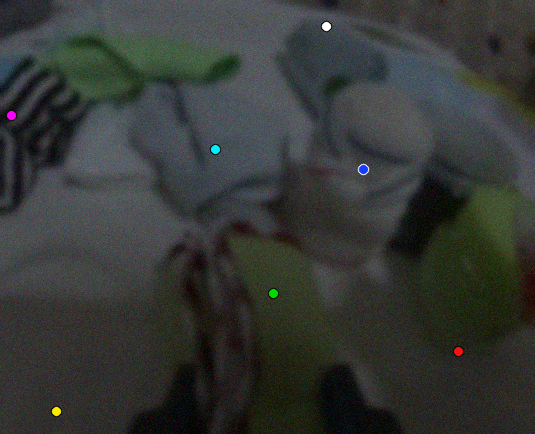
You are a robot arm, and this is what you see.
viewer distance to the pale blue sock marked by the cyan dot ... 16.4 centimetres
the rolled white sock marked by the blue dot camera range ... 14.5 centimetres
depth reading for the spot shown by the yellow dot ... 11.0 centimetres
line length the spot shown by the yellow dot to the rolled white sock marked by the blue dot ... 13.5 centimetres
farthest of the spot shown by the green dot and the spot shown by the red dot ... the spot shown by the red dot
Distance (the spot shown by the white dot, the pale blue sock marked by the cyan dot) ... 18.1 centimetres
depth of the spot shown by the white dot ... 28.5 centimetres
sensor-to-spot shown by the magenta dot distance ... 15.4 centimetres
